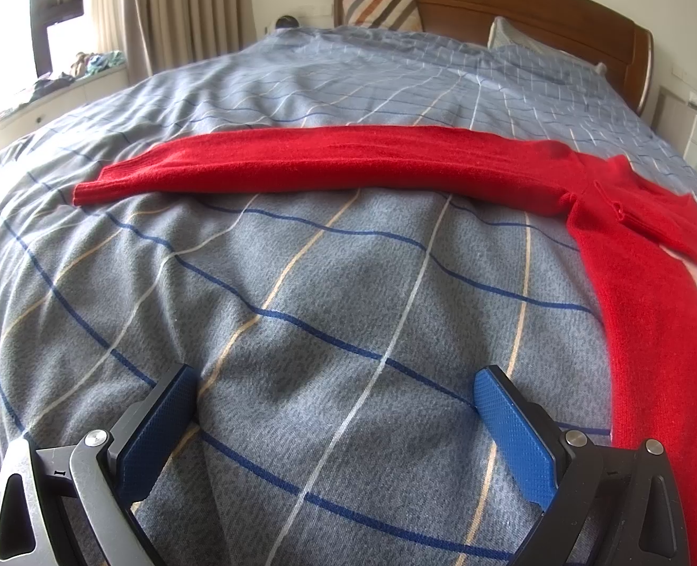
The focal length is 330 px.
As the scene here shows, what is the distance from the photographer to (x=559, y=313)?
11.4cm

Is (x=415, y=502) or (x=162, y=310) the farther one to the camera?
(x=162, y=310)

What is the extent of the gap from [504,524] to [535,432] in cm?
2.9

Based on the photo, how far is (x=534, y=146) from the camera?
9.27 inches

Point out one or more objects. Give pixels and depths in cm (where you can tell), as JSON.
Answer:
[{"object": "red knit sweater", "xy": [669, 304]}, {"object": "grey checked bedspread", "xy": [340, 294], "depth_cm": 11.7}]

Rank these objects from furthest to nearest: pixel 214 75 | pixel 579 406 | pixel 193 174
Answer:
pixel 214 75 > pixel 193 174 > pixel 579 406

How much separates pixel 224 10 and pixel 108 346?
2345 millimetres

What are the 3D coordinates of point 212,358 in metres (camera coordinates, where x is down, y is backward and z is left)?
(0.024, -0.094, 0.042)

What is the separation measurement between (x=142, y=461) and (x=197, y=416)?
2.6 centimetres

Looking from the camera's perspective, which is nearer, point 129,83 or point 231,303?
point 231,303

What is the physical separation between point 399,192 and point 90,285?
155mm

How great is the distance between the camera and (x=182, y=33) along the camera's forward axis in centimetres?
124.1

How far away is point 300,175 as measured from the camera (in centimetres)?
15.8

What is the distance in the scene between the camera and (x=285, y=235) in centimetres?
14.1

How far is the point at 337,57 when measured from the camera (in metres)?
0.665

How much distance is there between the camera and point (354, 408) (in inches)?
3.51

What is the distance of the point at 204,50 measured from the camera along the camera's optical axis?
148.8 cm

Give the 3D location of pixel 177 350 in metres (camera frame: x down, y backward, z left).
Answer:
(0.022, -0.093, 0.055)
